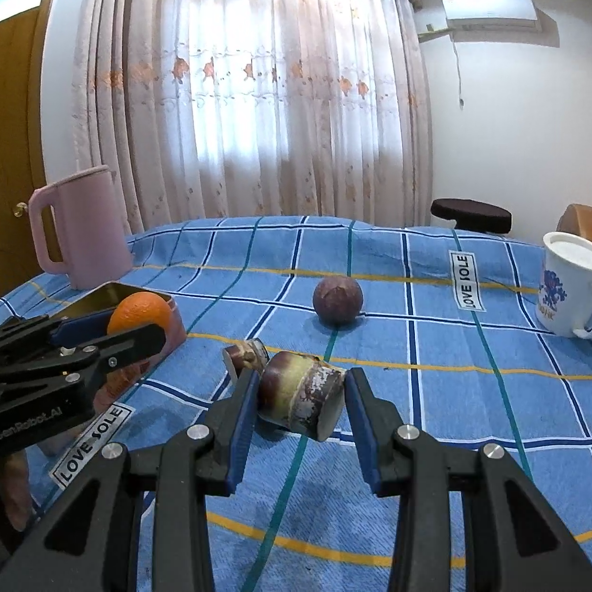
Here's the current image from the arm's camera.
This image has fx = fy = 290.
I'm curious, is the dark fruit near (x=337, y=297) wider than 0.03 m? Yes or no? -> Yes.
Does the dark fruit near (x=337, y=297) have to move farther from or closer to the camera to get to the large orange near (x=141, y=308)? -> closer
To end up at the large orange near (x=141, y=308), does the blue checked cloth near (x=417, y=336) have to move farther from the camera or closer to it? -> closer
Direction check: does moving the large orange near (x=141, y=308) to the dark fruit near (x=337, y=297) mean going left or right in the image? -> right
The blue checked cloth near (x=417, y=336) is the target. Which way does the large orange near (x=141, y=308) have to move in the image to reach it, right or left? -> right
